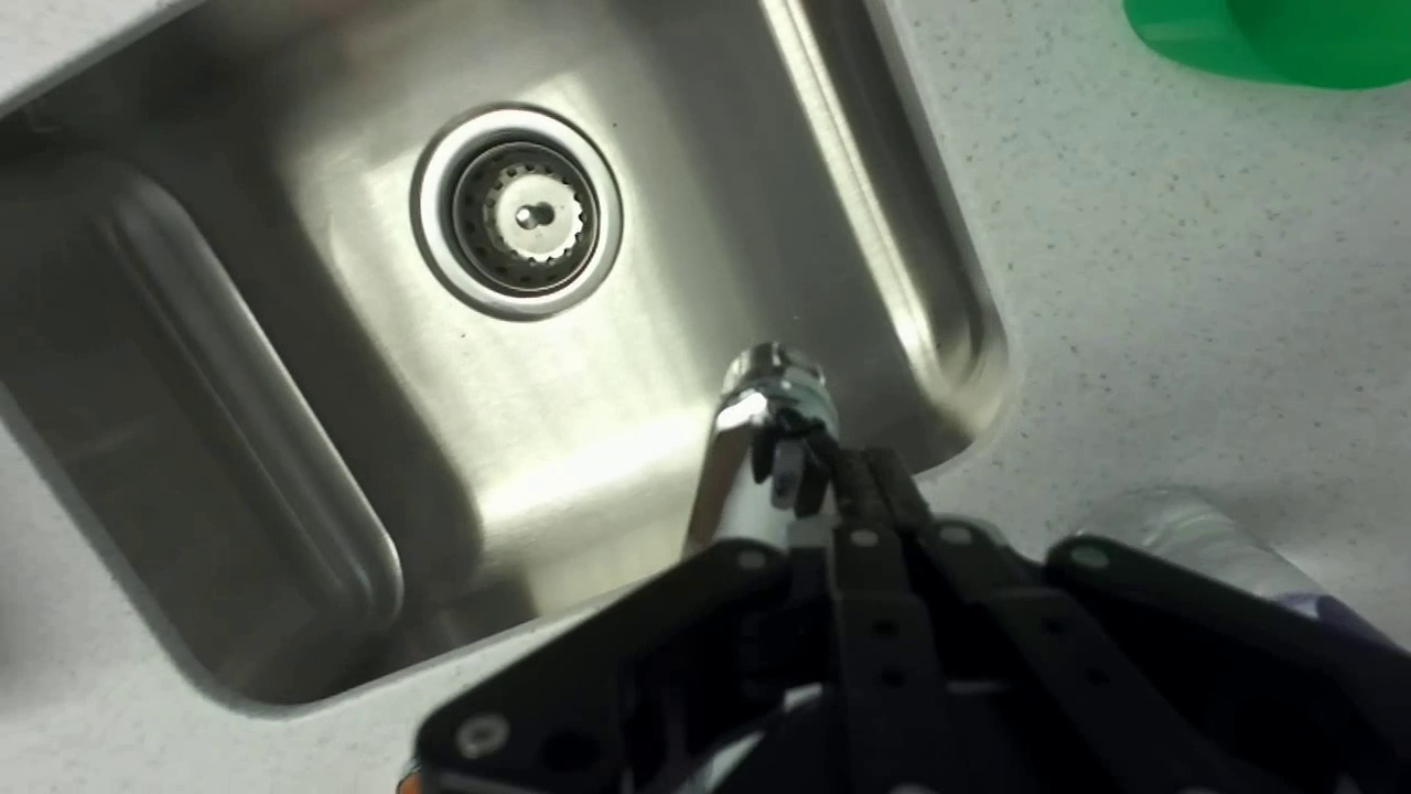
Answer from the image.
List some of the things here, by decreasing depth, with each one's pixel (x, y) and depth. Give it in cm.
stainless steel sink: [373, 340]; 47.4 cm
metal sink strainer: [518, 213]; 46.4 cm
clear plastic bottle: [1180, 526]; 29.0 cm

